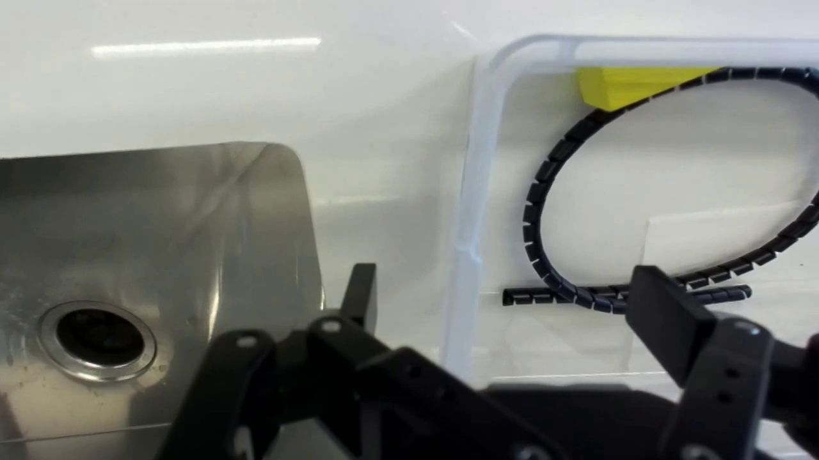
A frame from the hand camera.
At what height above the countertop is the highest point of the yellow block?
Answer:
It reaches 3.8 centimeters.
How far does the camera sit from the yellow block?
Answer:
Estimated at 20.9 centimeters.
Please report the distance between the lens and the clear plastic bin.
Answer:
The camera is 27.6 centimeters from the clear plastic bin.
